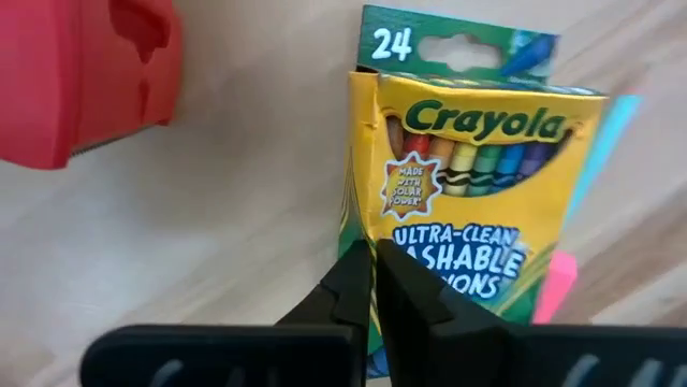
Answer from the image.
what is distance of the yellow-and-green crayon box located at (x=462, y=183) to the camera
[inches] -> 4.4 in.
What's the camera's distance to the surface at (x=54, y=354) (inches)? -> 5.4 in.
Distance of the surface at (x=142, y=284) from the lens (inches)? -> 5.3 in.
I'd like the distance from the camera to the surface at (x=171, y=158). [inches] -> 4.8 in.
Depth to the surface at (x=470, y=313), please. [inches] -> 2.4 in.
